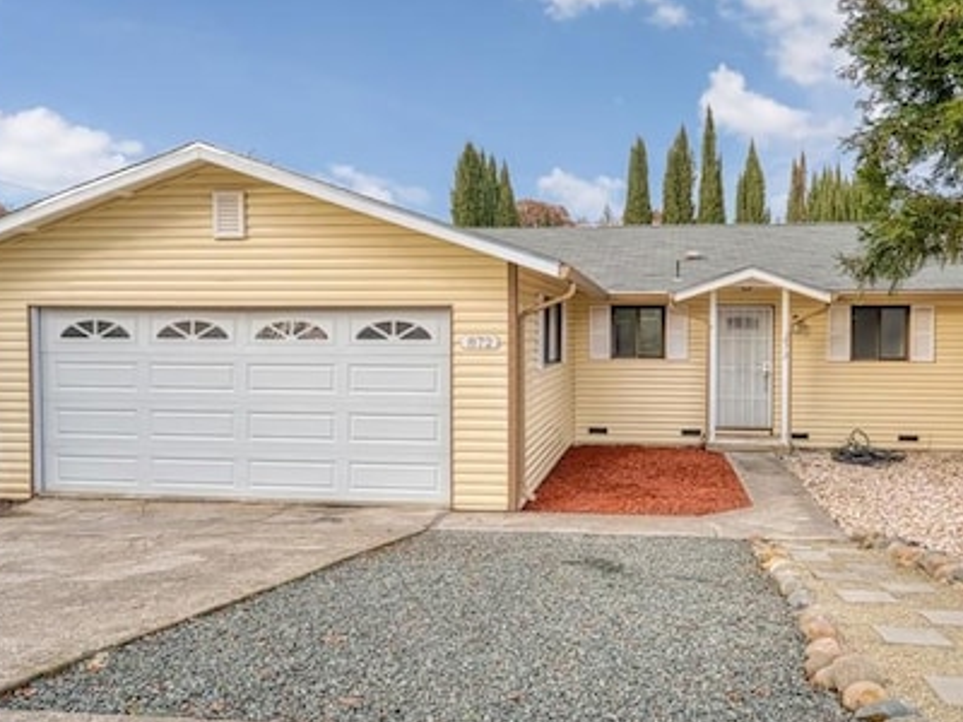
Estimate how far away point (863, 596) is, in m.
4.781
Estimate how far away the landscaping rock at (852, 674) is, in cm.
340.3
